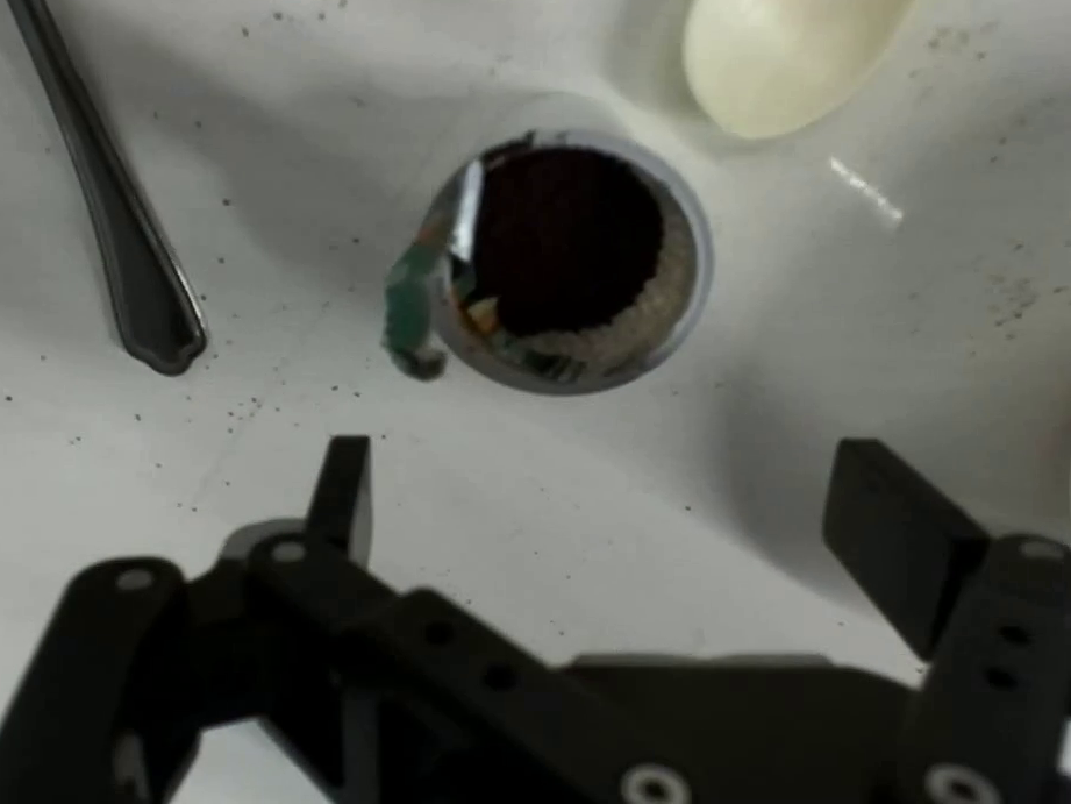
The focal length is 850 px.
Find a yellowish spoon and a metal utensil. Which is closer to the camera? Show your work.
Yellowish spoon: at (790, 28), depth ≈ 16.1 cm
Metal utensil: at (159, 319), depth ≈ 20.8 cm
Depths: 16.1 < 20.8
Closer: yellowish spoon
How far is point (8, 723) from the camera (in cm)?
8.5
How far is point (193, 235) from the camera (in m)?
0.20
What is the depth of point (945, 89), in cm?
16.5
